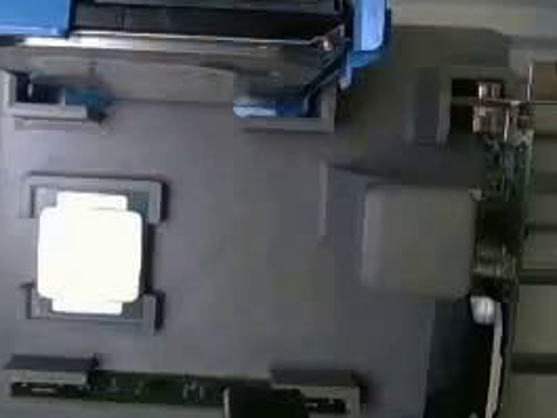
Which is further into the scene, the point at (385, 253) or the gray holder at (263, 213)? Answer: the gray holder at (263, 213)
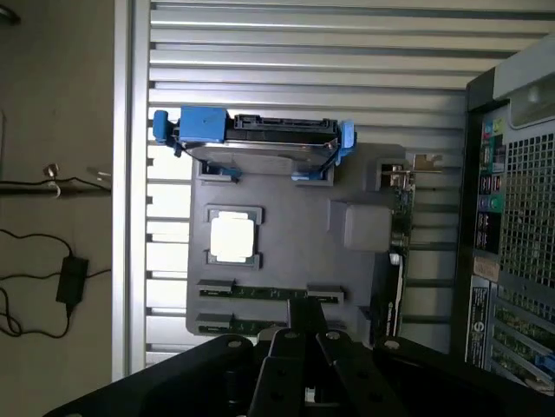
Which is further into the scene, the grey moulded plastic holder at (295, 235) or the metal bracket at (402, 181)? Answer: the grey moulded plastic holder
